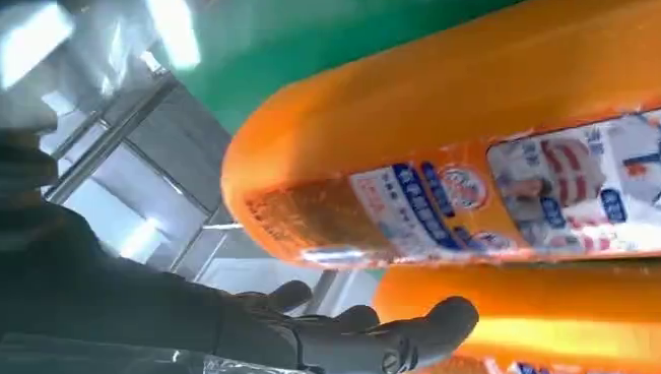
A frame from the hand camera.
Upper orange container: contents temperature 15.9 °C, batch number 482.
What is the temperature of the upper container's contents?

The contents are at 15.9 °C.

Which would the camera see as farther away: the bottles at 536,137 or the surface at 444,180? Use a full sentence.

As for the bottles at 536,137 and the surface at 444,180, the farther away is the surface at 444,180.

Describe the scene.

A dark robotic hand reaches in from the left, close to shiny orange containers with printed labels in blue, white and red. A green surface lies behind them, and the background on the left is pale grey with bright lights.

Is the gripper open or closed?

The gripper looks open, with its fingers extended and nothing clearly held.

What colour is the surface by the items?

Green

